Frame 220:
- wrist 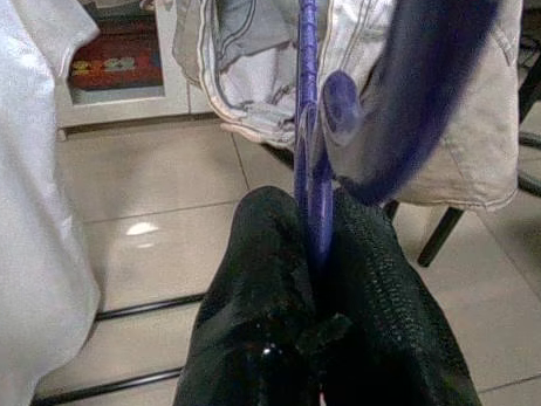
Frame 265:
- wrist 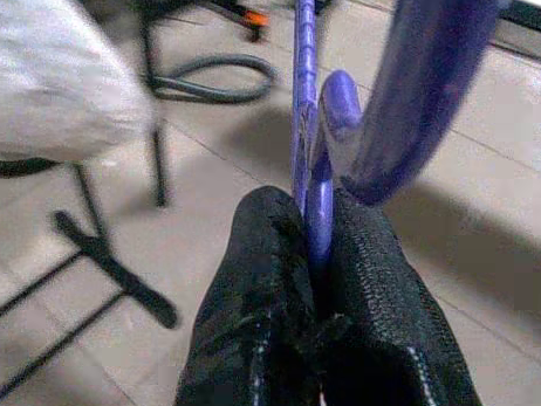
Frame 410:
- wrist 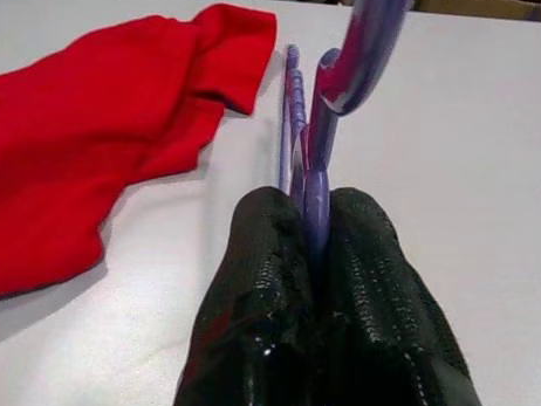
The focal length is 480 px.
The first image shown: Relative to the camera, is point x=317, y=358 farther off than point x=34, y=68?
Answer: No.
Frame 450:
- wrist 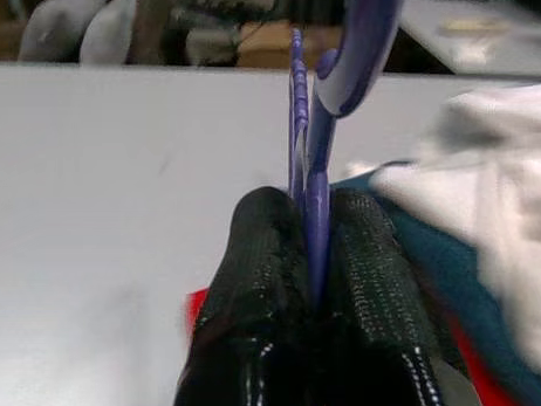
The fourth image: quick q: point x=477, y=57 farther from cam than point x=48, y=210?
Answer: Yes.
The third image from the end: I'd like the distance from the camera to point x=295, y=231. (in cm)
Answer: 7.5 centimeters.
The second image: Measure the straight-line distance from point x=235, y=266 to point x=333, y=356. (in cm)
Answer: 1.8 centimeters.
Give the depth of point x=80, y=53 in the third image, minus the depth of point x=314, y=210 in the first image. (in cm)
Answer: 26.2 centimeters.
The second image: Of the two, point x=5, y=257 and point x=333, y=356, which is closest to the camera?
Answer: Point x=333, y=356.
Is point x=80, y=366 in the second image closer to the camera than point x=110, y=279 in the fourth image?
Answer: No.
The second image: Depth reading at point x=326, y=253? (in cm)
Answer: 7.4 centimeters.
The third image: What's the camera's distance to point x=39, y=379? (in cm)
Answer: 19.0 centimeters.
